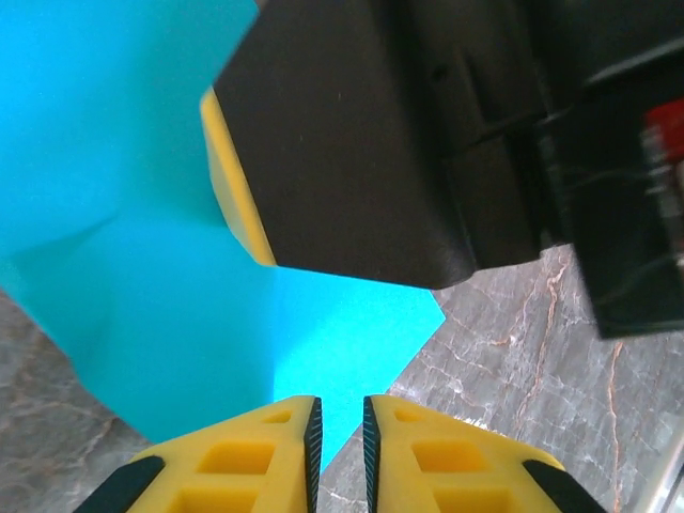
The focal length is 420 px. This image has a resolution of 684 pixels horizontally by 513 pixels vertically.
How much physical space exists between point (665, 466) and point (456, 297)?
0.197 metres

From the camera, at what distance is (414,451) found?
67 millimetres

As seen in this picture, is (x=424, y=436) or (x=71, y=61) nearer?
(x=424, y=436)

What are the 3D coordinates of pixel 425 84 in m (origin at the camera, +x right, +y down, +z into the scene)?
(0.014, -0.026, 0.064)

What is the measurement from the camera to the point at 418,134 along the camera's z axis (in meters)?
0.063

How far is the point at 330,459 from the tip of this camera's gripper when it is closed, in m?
0.044

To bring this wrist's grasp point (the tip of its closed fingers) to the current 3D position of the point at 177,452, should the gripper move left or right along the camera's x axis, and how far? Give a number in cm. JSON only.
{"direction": "left", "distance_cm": 2.6}

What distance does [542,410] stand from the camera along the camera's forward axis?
186 millimetres

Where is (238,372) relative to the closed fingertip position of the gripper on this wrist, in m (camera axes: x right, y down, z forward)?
(-0.029, -0.002, 0.024)

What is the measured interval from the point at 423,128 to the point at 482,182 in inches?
0.48

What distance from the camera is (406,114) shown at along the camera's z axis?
6.2 cm

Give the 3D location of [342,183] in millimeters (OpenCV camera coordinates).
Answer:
(1, -12, 69)

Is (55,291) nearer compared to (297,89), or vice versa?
(297,89)

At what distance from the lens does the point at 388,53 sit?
0.061 meters

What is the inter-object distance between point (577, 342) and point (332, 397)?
13.4 cm

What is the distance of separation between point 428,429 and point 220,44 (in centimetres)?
10.9

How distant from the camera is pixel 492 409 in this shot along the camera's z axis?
16.9cm

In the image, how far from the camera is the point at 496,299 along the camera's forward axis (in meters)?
0.171

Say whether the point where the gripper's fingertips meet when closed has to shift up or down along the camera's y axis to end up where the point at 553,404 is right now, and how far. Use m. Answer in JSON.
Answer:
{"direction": "down", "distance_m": 0.032}

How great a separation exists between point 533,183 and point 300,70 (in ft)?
0.133

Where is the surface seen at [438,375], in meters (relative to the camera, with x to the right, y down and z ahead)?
(0.038, 0.044, 0.155)

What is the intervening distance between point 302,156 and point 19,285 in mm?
72

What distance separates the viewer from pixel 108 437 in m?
0.102

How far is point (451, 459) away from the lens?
0.236 ft
